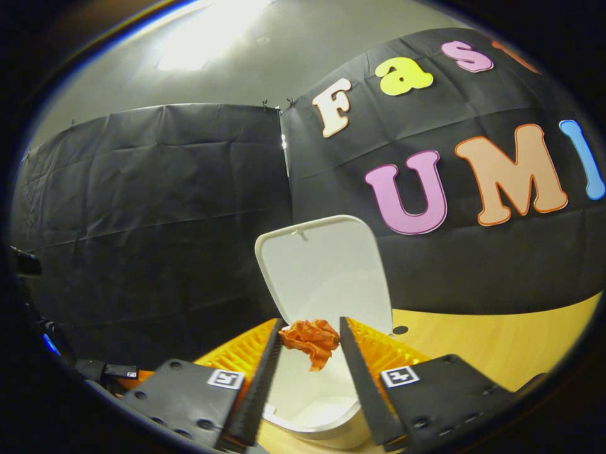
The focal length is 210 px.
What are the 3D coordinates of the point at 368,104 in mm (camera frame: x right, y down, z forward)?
(297, -659, 783)

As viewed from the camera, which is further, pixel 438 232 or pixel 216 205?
pixel 216 205

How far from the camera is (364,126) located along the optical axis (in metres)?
0.826

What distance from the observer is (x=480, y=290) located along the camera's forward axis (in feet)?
1.638

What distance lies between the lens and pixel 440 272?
628mm

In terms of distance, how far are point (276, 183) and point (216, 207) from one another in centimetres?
41.1

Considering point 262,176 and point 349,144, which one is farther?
point 262,176

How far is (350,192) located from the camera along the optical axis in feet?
3.071

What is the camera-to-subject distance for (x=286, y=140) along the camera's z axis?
1.273m

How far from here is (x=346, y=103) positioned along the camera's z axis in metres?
0.871

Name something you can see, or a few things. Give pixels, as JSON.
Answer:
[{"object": "open bin", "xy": [312, 404]}, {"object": "ceiling lamp", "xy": [205, 38]}]

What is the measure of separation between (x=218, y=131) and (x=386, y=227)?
1085 millimetres

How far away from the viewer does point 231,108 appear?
1.088m

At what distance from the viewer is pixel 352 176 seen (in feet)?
3.005

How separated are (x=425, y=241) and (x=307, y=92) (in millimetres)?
1187

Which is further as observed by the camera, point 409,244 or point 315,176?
point 315,176

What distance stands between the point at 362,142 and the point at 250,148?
26.17 inches

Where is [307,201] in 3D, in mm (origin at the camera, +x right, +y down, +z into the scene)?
(27, -166, 1167)
